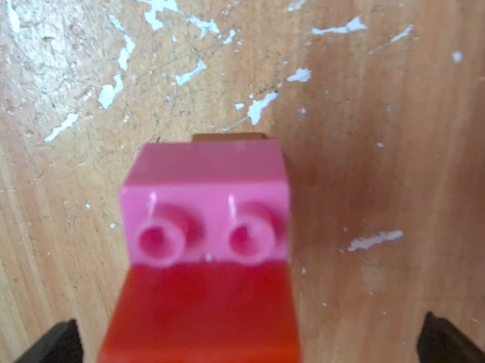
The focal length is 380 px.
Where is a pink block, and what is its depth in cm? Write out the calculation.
Position in the image: (203, 196)
Edge pixels: (120, 205), (289, 200)
Size in pixels = √((289 − 120)² + (205 − 200)²) = 169 px
Actual size ≈ 3.2 cm
Depth = focal length × actual size ÷ size in pixels = 380 × 3.2 ÷ 169 = 7.2 cm
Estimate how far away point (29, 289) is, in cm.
20.1
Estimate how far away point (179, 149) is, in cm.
8.4
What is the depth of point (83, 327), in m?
0.210
